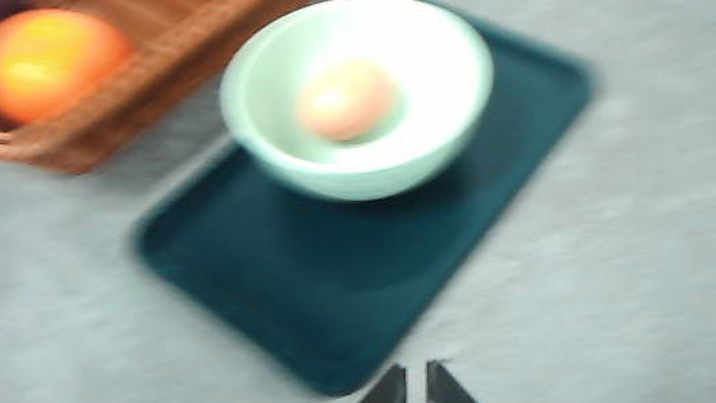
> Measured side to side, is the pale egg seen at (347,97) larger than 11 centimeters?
No
